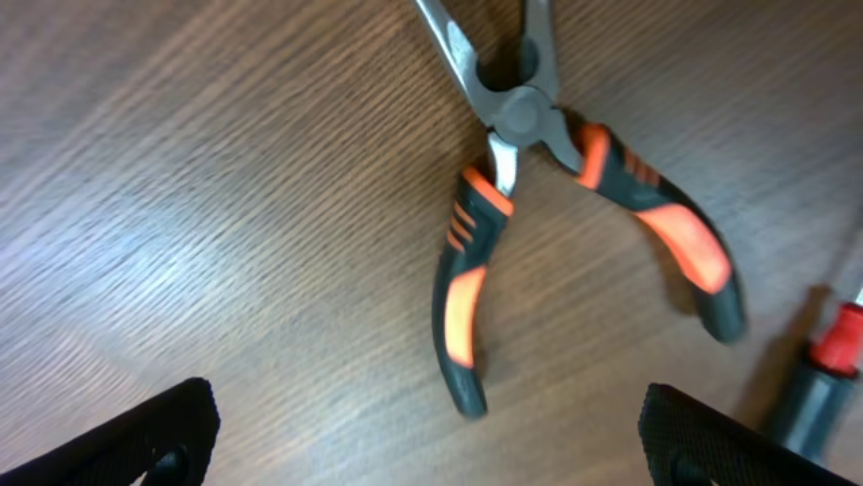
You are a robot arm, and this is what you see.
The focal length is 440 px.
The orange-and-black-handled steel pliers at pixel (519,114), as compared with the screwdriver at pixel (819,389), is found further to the left in the image.
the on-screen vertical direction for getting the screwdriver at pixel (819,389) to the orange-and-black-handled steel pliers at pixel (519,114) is up
